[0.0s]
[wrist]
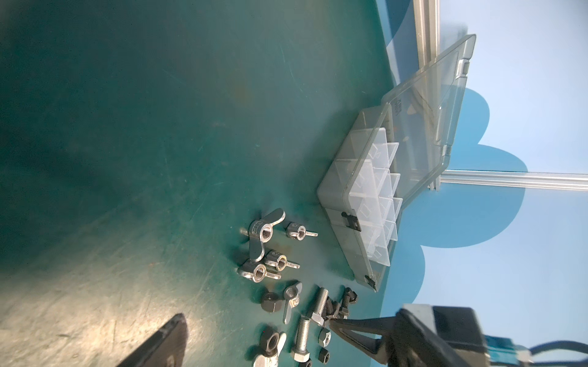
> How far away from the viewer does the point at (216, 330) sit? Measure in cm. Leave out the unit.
18.5
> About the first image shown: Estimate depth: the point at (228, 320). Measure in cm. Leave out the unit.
19.6
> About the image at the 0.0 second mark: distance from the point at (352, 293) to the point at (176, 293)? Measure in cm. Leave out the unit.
35.3
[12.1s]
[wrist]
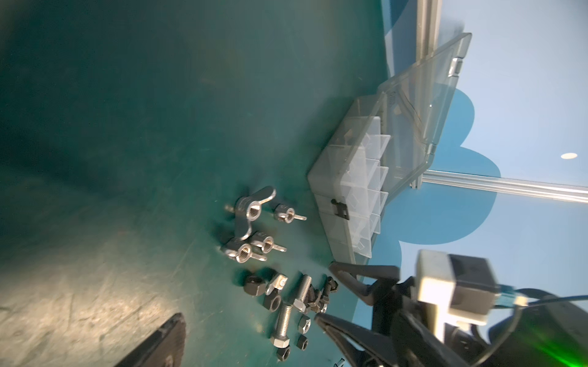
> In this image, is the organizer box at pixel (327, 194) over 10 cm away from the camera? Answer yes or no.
Yes.
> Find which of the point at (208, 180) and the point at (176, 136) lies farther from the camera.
point at (208, 180)
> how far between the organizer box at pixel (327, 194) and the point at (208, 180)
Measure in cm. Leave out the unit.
15.9
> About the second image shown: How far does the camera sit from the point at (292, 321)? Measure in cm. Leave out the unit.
32.6
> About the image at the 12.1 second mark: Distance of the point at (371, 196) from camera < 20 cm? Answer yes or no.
No.
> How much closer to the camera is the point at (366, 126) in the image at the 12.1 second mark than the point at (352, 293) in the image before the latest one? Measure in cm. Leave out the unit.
13.1
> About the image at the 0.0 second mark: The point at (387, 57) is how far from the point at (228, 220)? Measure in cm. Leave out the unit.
45.6
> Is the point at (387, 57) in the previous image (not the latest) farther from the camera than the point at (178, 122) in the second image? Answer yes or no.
Yes.
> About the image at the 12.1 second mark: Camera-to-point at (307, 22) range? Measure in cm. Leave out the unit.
21.3
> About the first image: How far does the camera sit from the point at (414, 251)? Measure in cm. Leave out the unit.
76.5
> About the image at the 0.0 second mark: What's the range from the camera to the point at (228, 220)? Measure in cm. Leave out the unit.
18.1
